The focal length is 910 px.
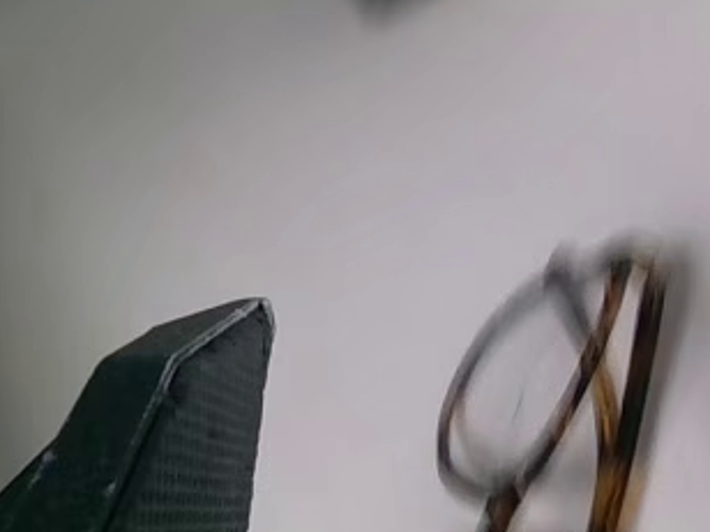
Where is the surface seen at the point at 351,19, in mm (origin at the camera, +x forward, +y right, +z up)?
(284, 0, 76)

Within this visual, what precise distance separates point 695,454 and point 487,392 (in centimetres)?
4.7

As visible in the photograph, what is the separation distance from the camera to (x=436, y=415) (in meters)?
0.20

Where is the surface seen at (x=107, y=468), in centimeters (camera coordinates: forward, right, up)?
(6.7, -1.7, -1.4)

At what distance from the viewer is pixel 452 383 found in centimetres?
20.4

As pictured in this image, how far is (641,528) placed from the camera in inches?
6.65

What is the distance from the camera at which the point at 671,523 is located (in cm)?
16.6

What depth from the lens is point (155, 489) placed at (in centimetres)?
7.0

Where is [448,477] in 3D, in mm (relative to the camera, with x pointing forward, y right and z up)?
(195, 21, -45)

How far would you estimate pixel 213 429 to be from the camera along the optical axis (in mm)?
83

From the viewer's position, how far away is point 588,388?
18.7 centimetres

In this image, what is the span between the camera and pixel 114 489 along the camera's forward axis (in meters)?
0.07

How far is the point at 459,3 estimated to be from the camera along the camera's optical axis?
0.863 feet

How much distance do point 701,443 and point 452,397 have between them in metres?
0.06
